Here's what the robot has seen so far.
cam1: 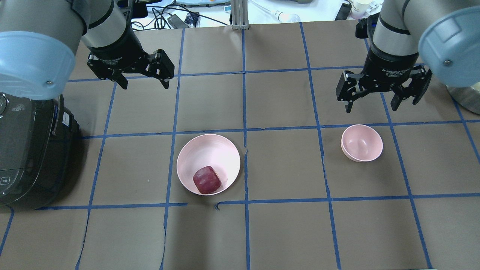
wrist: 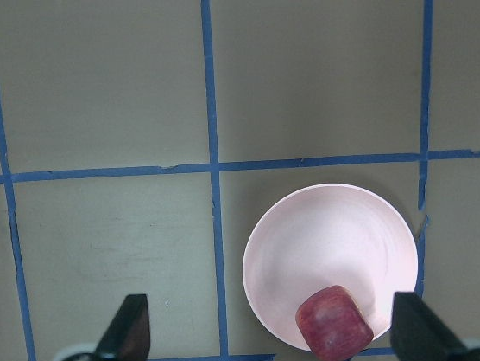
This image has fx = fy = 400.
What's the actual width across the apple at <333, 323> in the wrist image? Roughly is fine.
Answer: Approx. 65 mm
